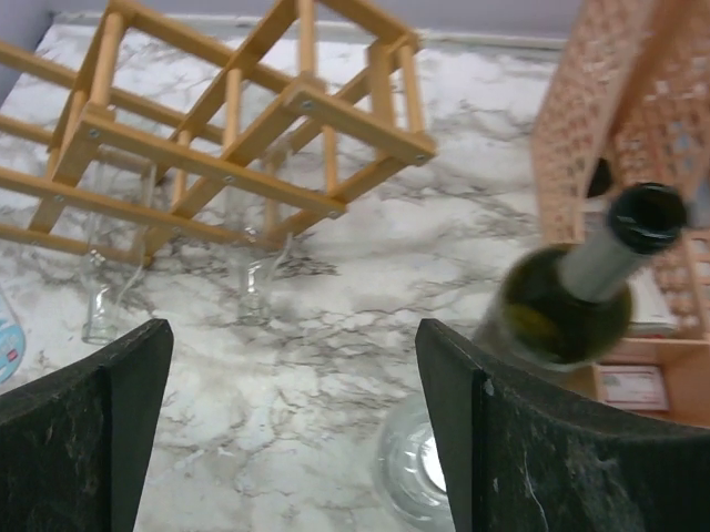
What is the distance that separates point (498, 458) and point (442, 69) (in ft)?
1.970

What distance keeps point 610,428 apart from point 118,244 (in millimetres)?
573

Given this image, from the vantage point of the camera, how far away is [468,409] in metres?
0.104

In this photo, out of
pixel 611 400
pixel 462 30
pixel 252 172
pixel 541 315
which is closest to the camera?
pixel 541 315

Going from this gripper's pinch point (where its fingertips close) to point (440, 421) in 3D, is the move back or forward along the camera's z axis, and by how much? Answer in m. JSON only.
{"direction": "back", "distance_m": 0.023}

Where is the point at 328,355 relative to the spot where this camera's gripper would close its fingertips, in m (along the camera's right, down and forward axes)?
(-0.008, 0.069, 0.330)

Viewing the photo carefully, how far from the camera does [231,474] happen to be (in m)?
0.439

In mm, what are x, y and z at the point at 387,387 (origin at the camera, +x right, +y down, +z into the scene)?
(30, 115, 461)

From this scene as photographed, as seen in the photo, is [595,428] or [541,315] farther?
[541,315]

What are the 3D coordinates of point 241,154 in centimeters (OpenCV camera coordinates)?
(-8.9, -8.7, 36.8)

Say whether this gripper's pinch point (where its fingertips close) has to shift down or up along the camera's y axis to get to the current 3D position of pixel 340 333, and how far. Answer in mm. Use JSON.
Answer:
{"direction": "down", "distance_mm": 48}

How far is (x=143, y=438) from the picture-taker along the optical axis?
11.9cm

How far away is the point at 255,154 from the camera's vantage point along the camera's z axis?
0.370 meters

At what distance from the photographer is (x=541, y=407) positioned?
0.268ft

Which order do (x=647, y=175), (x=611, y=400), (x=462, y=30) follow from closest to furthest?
(x=611, y=400), (x=647, y=175), (x=462, y=30)

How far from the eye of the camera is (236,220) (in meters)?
0.486

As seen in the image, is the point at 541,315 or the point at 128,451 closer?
the point at 128,451

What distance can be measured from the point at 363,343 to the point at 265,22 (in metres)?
0.300

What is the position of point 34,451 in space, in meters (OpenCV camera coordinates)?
(-0.051, 0.029, 0.071)

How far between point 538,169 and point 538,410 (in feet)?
1.607

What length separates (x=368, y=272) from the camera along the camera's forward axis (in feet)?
1.674

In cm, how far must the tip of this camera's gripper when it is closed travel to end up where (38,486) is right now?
8.4

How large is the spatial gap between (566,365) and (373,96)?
25.6 cm

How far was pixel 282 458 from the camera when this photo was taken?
1.450ft

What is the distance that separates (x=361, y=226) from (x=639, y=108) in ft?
0.959

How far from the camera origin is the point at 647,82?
0.469 metres

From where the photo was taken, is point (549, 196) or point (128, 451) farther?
point (549, 196)
